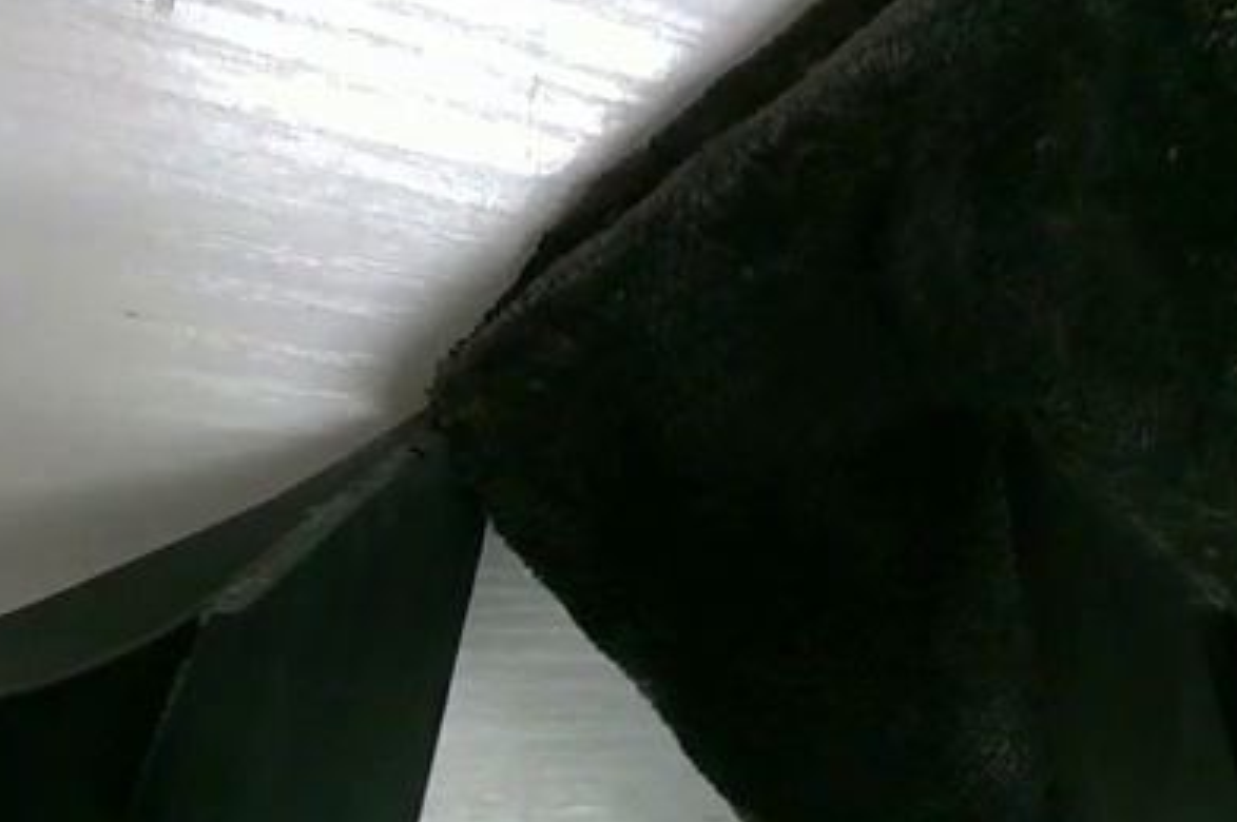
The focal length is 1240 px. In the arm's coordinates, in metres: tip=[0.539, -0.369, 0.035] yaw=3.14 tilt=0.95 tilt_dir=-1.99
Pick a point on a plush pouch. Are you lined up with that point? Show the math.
Plush pouch: at (1191, 150)
Spot straight below the gripper: (738, 427)
Error right in the picture ≈ 0.059 m
Error up in the picture ≈ 0.034 m
Picture right, in the arm's axes = (cos(yaw), sin(yaw)) = (cos(3.14), sin(3.14)) = (-1.000, 0.002)
Picture up, in the arm's axes = (-sin(yaw), cos(yaw)) = (-0.002, -1.000)
Move = error right × picture right + error up × picture up = 0.059 × (-1.000, 0.002) + 0.034 × (-0.002, -1.000) = (-0.059, -0.034) m
New position = tip + move = (0.539, -0.369) + (-0.059, -0.034) = (0.480, -0.403) m
Distance to move = √((-0.059)² + (-0.034)²) = 0.068 m
Lined up (within 0.02 m)? 0.068 ≥ 0.02, so no
